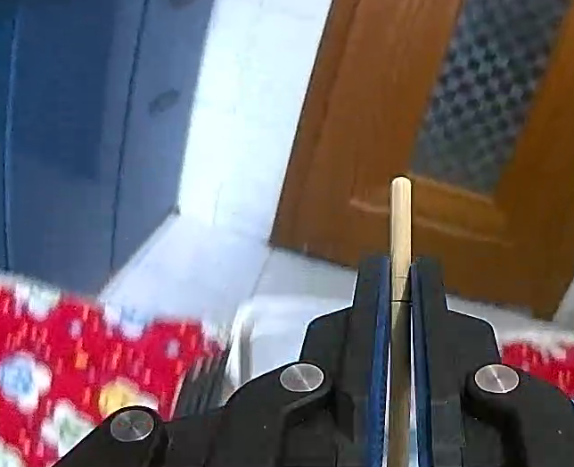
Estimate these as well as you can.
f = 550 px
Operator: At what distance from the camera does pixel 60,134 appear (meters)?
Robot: 0.836 m.
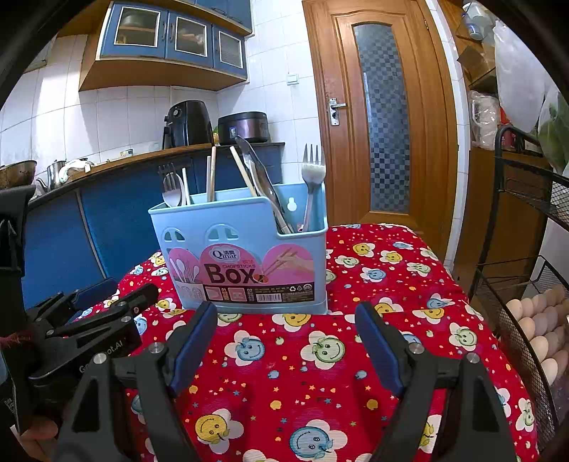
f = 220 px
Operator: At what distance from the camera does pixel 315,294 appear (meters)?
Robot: 0.224 m.
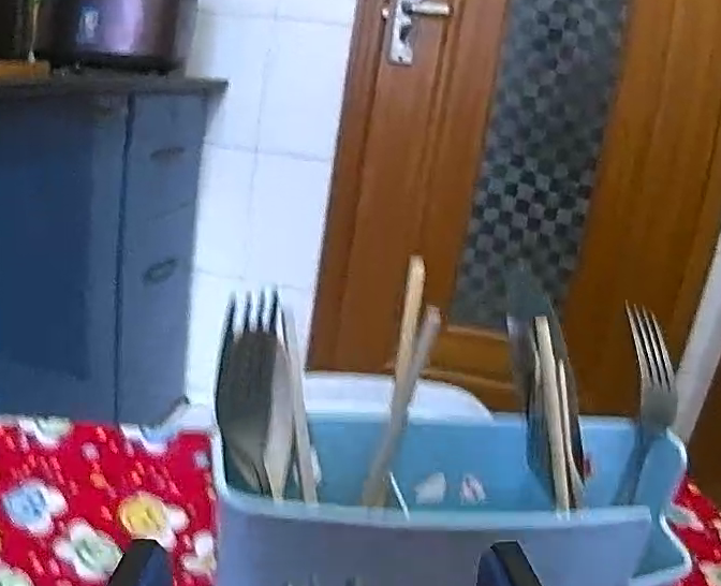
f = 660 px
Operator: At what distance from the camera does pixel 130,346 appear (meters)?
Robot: 1.199 m.
